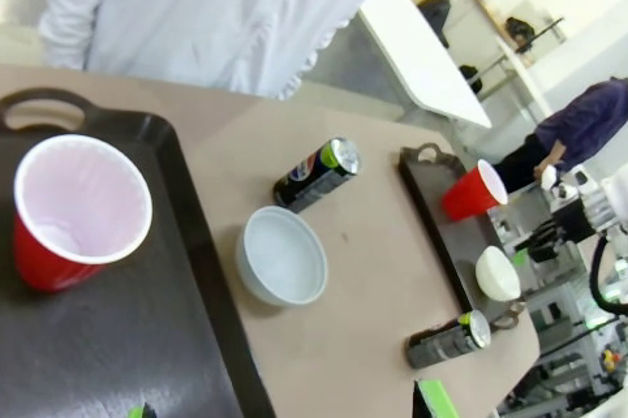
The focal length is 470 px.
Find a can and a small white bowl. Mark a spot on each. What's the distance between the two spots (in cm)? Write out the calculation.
Can: at (335, 163), depth ≈ 52.7 cm
Small white bowl: at (280, 254), depth ≈ 54.8 cm
Offset across the image ≈ 12.1 cm
Depth offset = 54.8 − 52.7 = 2.1 cm
Distance = √(offset across the image² + depth offset²) = √(12.1² + 2.1²) = 12.3 cm
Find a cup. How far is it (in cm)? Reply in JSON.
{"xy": [84, 198], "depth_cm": 36.9}
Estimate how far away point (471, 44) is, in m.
3.895
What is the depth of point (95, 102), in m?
0.489
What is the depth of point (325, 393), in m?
0.507
